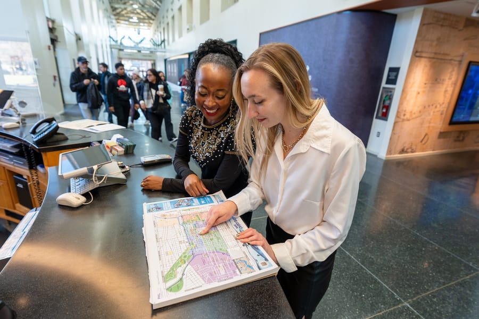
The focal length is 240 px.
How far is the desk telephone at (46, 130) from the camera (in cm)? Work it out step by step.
Opposite edges: (31, 136), (66, 136)
True span parallel to the image plane ≈ 27.8 cm
Span in the image = 66 − 31 = 35 px
Depth = focal length × true span / span in the image = 240 × 27.8 / 35 = 190.6 cm
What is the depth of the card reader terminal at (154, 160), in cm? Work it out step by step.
Opposite edges: (140, 162), (171, 157)
True span parallel to the image plane ≈ 20.7 cm
Span in the image = √((171 − 140)² + (162 − 157)²) = 31 px
Depth = focal length × true span / span in the image = 240 × 20.7 / 31 = 160.3 cm
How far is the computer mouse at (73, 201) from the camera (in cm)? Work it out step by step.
Opposite edges: (57, 197), (85, 202)
True span parallel to the image plane ≈ 12.2 cm
Span in the image = √((85 − 57)² + (202 − 197)²) = 28 px
Depth = focal length × true span / span in the image = 240 × 12.2 / 28 = 104.6 cm
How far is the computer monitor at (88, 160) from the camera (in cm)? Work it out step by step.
Opposite edges: (57, 172), (112, 159)
True span parallel to the image plane ≈ 27.5 cm
Span in the image = √((112 − 57)² + (172 − 159)²) = 57 px
Depth = focal length × true span / span in the image = 240 × 27.5 / 57 = 115.8 cm
